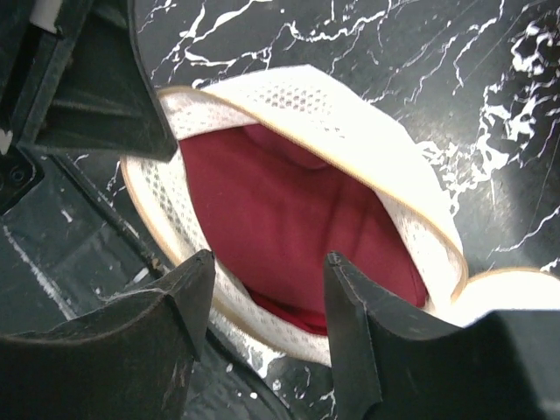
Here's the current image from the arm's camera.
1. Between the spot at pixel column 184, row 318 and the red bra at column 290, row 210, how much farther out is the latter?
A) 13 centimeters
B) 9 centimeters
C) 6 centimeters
A)
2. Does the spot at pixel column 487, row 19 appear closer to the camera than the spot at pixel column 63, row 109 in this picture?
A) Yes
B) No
B)
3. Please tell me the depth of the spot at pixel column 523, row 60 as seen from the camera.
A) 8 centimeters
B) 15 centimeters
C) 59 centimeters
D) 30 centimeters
D)
